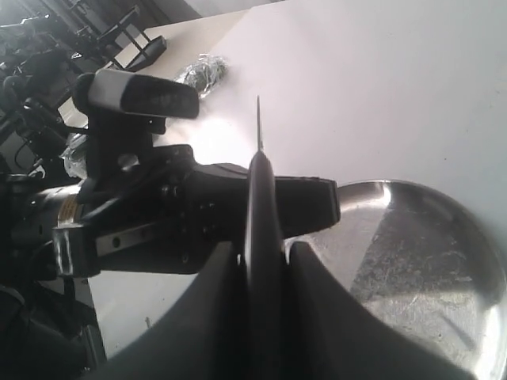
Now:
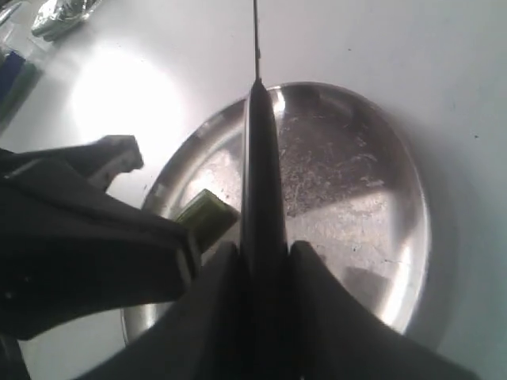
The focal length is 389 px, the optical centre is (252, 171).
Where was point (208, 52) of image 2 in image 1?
[311, 141]
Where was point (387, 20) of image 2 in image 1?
[481, 139]
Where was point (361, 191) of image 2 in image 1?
[450, 284]
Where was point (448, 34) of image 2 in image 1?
out of view
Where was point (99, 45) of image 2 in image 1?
[212, 121]
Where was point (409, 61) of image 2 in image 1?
[501, 176]
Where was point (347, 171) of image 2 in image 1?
[437, 264]
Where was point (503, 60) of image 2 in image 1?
out of view
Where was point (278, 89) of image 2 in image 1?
[376, 183]
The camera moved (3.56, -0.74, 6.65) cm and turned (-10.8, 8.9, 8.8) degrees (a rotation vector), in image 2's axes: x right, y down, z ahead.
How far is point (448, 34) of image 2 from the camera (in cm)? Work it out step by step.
Same point in image 1: out of view, so can't triangulate
Depth ≈ 29.9 cm
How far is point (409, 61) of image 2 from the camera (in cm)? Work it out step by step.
Same point in image 1: (501, 176)
Lens distortion: small
Corrected for the turn = (501, 176) rotated by (10.8, -8.9, -8.8) degrees = (420, 73)
Parallax in y = 73 - 61 = 12 px
Pixels from centre = 73 - 171 = -98 px
Depth = (focal length · move down - pixels from centre · move ahead) / parallax = (389 · (-0.74) - (-98) · 6.65) / 12 = (-287.86 - (-651.7)) / 12 = 363.84 / 12 = 30.3 cm
